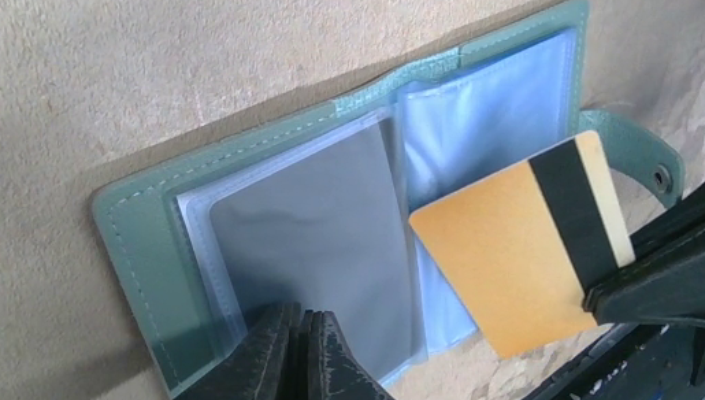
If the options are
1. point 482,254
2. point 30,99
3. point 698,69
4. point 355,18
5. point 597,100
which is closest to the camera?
point 30,99

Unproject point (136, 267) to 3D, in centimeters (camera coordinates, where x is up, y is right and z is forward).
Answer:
(-1.5, -4.7, 12.5)

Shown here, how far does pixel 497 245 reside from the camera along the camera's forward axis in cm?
18.0

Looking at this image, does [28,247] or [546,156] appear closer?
[28,247]

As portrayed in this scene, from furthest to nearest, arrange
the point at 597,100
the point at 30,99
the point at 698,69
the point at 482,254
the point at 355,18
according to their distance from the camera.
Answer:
the point at 698,69
the point at 597,100
the point at 482,254
the point at 355,18
the point at 30,99

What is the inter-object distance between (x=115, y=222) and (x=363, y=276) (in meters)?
0.07

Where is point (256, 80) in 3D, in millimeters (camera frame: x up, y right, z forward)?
(27, -21, 131)

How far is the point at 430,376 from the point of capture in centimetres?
22.1

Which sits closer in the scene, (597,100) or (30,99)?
(30,99)

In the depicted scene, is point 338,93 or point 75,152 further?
point 338,93

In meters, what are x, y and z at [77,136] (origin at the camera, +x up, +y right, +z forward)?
(0.012, -0.053, 0.112)

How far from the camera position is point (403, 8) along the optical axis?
5.91 inches

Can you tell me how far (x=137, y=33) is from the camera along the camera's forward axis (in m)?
0.11

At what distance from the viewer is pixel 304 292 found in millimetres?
156

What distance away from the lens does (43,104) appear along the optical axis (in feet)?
0.35

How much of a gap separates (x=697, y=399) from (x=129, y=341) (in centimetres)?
46.1

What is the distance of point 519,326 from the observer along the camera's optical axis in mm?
199

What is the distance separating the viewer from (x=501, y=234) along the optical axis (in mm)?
177

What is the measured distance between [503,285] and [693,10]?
0.482 ft

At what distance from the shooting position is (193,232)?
0.429 feet

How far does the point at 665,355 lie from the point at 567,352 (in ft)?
0.41

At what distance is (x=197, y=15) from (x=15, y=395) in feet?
0.29

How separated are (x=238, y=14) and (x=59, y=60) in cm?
3.7
